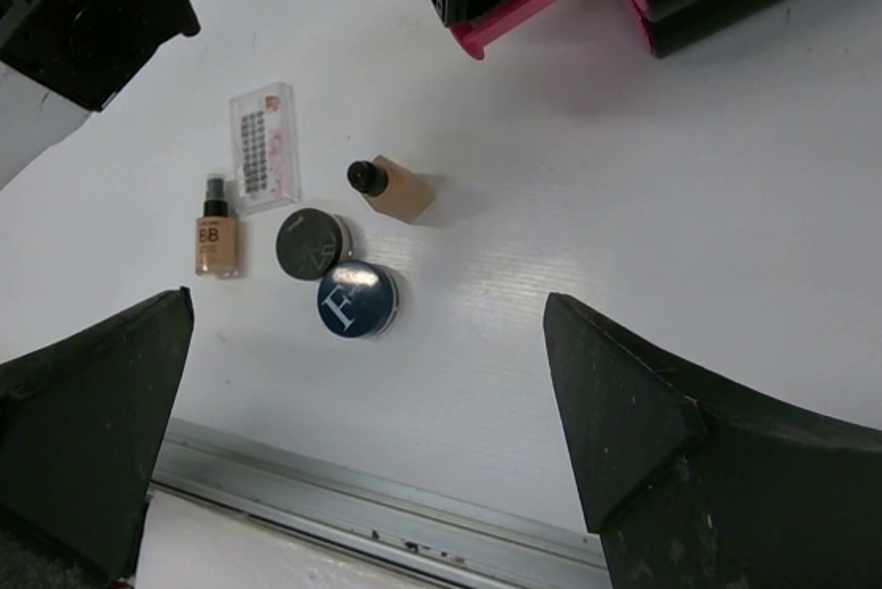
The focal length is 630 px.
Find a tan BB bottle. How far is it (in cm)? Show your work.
Location: (219, 243)
Edge pixels: (218, 175), (218, 277)
Apparent size = 277 - 175 = 102 px
Real size ≈ 9.7 cm
Depth = focal length × real size / apparent size = 630 × 9.7 / 102 = 59.9 cm
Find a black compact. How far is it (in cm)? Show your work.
Location: (311, 245)
Edge pixels: (279, 265), (339, 221)
Apparent size = √((339 - 279)² + (265 - 221)²) = 74 px
Real size ≈ 6.6 cm
Depth = focal length × real size / apparent size = 630 × 6.6 / 74 = 56.2 cm
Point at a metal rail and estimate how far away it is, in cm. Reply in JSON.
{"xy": [391, 508], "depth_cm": 49.2}
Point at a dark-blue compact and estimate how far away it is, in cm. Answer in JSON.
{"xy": [357, 299], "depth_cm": 50.1}
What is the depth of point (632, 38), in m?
0.461
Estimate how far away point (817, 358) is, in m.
0.381
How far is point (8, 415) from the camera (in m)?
0.081
